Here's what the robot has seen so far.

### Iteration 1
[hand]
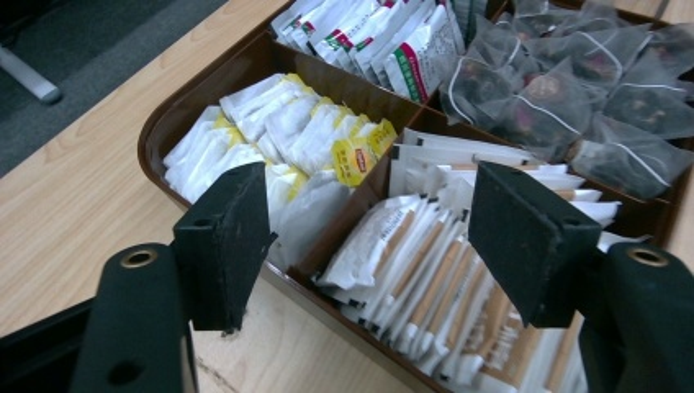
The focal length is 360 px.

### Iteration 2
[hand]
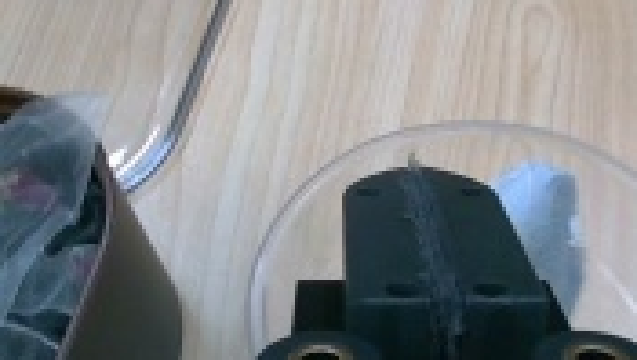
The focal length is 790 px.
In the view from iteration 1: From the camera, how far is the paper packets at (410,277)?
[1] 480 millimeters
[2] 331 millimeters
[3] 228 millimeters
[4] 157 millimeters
4
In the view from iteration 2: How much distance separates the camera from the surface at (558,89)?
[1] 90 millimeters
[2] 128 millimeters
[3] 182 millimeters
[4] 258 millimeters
4
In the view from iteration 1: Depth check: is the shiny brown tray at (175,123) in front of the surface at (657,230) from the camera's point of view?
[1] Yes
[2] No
2
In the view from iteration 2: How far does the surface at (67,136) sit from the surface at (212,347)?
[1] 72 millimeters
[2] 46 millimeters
1
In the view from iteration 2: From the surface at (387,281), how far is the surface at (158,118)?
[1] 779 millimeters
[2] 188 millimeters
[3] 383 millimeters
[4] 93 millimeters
2
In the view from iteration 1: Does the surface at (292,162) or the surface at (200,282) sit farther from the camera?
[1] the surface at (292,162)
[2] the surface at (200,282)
1
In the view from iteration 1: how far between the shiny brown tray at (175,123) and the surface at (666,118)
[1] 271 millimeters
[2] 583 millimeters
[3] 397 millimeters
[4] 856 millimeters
1
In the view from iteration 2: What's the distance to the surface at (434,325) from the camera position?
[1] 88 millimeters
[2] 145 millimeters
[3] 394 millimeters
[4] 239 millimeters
1
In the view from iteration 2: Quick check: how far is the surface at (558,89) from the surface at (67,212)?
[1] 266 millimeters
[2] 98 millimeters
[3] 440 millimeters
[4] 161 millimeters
4
